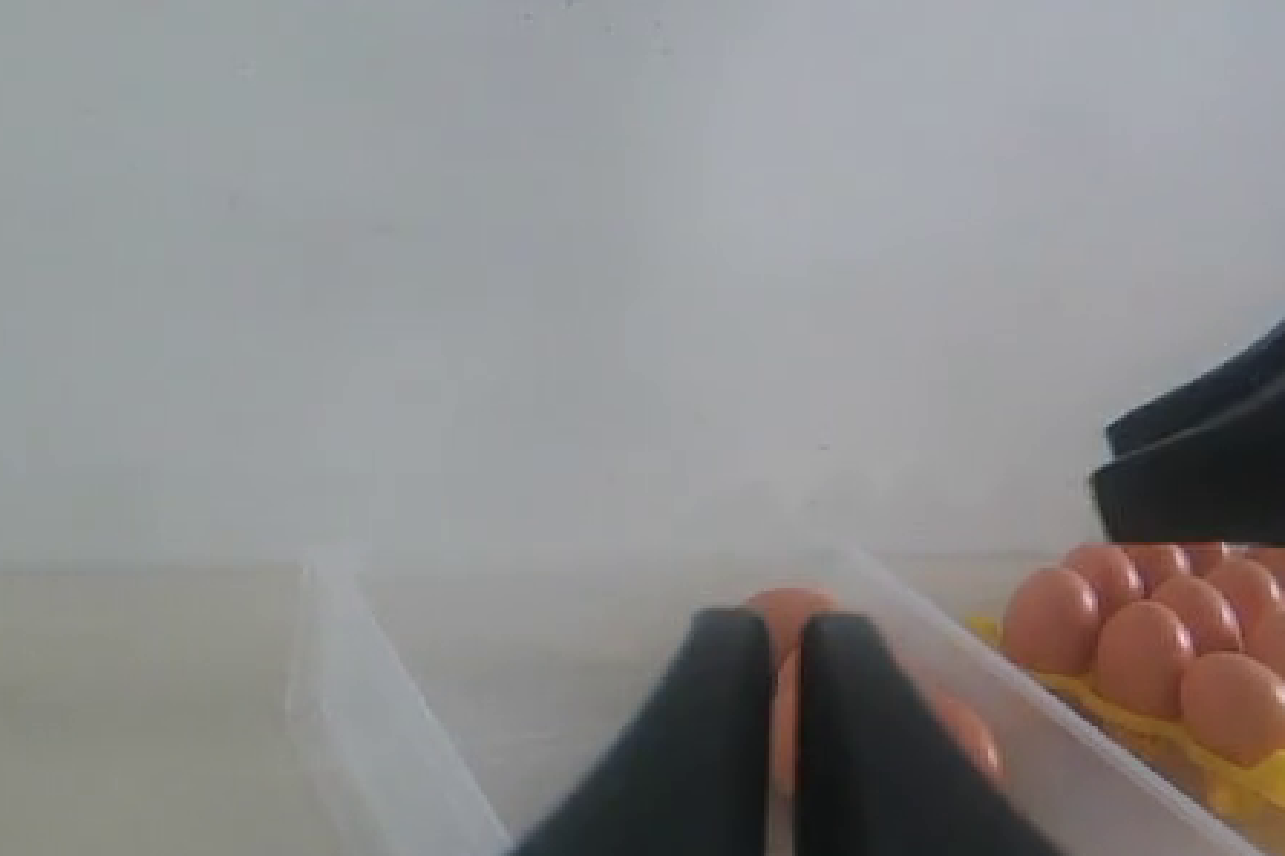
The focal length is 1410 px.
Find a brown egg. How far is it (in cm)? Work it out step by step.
Location: (1243, 710)
Edge pixels: (1218, 653), (1260, 760)
Size in pixels = sqrt((1260 - 1218)^2 + (760 - 653)^2) = 115 px
Physical size: about 4.6 cm
Distance from the camera = focal length * physical size / size in pixels = 1410 * 4.6 / 115 = 56.4 cm
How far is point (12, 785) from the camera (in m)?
0.49
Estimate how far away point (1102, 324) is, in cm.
75.4
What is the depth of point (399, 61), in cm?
59.3
